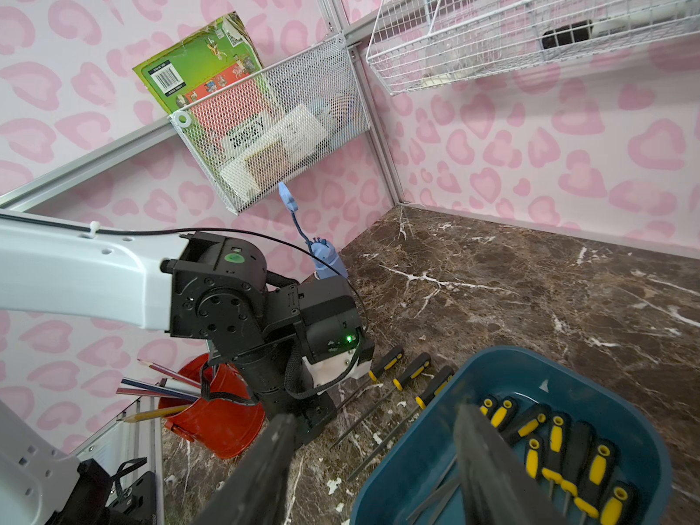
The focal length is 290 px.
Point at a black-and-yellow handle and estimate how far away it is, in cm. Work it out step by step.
Position in the image: (420, 363)
Opposite edges: (395, 386), (429, 355)
Size in the image = √((429 − 395)² + (386 − 355)²) = 46 px
Real size ≈ 6.1 cm
Distance from the camera = focal length × real size ÷ size in the image = 290 × 6.1 ÷ 46 = 38.5 cm
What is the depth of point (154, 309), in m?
0.211
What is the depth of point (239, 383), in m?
0.440
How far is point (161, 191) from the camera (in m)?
0.566
